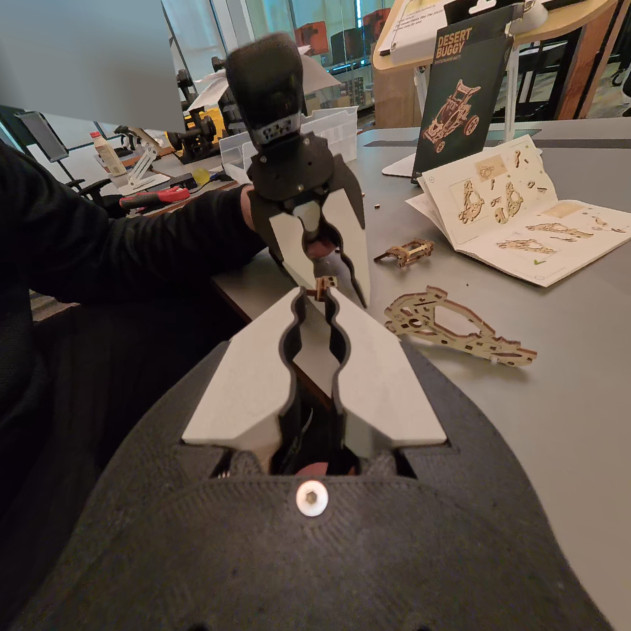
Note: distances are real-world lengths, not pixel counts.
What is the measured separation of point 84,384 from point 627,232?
1.894 ft

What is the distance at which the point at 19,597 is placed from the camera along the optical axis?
0.582 ft

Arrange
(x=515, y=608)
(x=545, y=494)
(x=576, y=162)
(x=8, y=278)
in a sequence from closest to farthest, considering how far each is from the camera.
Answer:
(x=515, y=608) < (x=545, y=494) < (x=8, y=278) < (x=576, y=162)

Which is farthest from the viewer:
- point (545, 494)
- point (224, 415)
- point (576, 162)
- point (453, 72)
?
point (576, 162)

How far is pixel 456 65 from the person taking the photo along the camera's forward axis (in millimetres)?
336

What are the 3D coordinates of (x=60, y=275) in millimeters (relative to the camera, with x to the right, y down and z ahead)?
(-316, -50, 328)

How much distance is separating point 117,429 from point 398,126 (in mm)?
3843

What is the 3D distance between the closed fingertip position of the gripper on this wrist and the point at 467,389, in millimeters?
119

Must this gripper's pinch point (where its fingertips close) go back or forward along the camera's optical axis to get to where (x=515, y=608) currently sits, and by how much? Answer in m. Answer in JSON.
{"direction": "back", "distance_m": 0.115}

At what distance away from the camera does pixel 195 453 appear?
0.060m

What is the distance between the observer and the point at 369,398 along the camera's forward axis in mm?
74

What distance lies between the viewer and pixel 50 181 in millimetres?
296

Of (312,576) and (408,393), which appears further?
(408,393)

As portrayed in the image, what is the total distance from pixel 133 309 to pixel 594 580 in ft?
1.544

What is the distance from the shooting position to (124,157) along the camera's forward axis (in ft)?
5.520

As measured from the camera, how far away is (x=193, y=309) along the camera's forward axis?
390mm

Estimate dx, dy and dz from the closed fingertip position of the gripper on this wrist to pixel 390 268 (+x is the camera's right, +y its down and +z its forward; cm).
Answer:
(8.1, -3.6, 13.6)

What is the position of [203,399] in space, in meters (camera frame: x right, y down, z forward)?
(-0.031, 0.023, 0.073)

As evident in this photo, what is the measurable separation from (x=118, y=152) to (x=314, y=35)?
14.260 ft

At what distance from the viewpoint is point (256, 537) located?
0.044m

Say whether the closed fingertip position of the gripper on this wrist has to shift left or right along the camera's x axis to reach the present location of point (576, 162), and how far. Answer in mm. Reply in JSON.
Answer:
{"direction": "right", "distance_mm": 379}

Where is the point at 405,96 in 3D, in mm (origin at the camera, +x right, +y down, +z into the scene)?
(980, -2392, 2887)

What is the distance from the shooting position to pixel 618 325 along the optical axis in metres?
0.183

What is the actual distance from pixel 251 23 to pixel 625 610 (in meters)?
6.012

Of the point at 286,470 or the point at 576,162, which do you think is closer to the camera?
the point at 286,470

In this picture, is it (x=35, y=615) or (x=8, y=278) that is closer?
(x=35, y=615)

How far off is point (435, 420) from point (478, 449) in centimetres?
1.0
